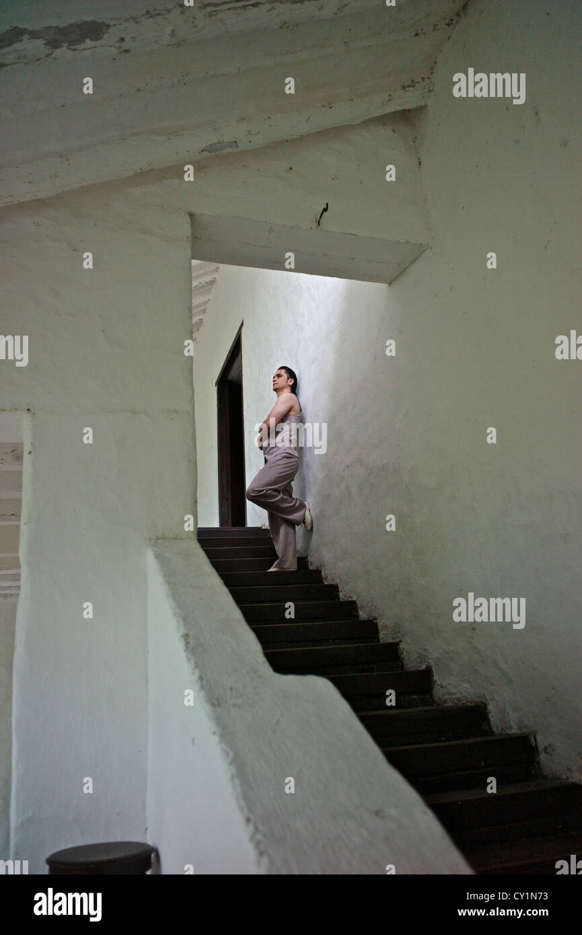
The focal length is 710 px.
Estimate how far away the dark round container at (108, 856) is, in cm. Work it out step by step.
Opposite edges: (46, 858), (158, 858)
Actual size ≈ 39.9 cm
Apparent size = 158 - 46 = 112 px
Distance from the camera = focal length · actual size / apparent size = 710 · 39.9 / 112 = 252.9 cm
